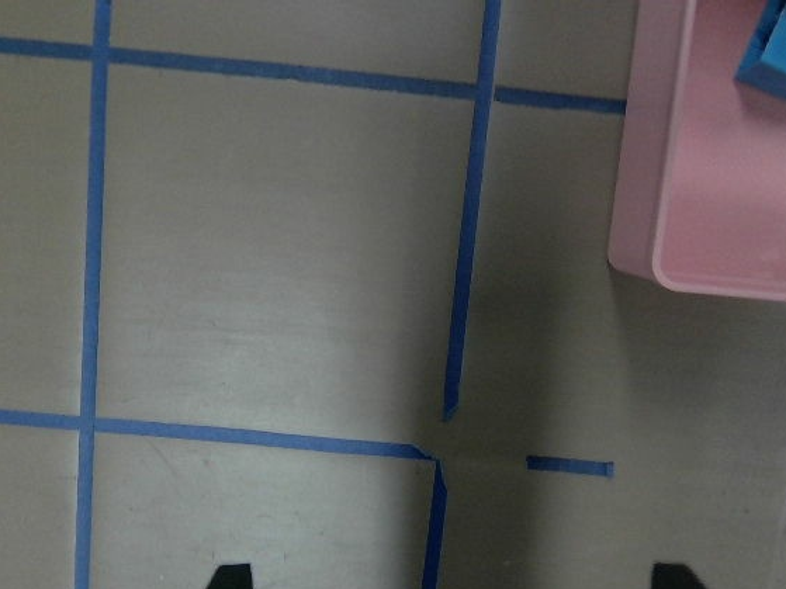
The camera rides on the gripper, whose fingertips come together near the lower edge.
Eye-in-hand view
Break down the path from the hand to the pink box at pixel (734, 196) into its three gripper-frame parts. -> Right 20.9 cm / up 12.3 cm / forward 30.1 cm.
